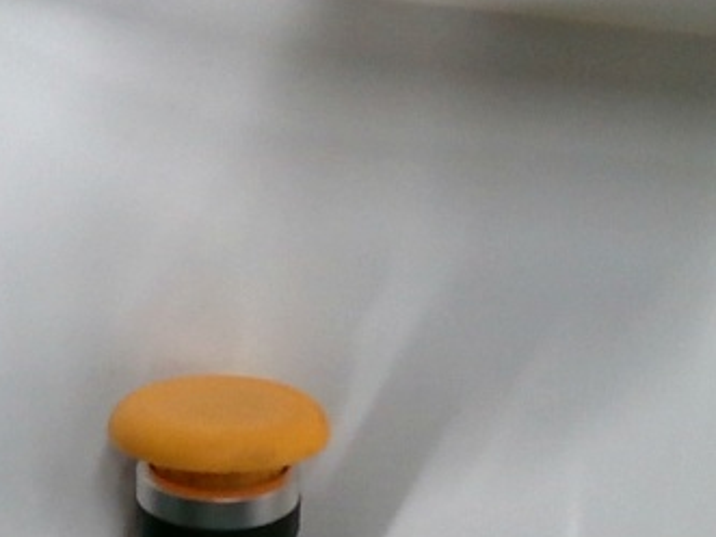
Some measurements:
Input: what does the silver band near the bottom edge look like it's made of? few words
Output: Shiny metal
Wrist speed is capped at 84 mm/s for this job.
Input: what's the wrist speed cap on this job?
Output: The wrist speed cap is 84 mm/s.
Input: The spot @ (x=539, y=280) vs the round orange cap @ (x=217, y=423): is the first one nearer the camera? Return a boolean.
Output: False
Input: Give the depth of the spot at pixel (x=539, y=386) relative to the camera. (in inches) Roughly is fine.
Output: 6 inches.
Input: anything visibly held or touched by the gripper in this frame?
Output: Nothing visible, gripper not in view
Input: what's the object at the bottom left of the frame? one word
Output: Button
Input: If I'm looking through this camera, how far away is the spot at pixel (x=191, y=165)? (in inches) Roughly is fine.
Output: 6 inches.
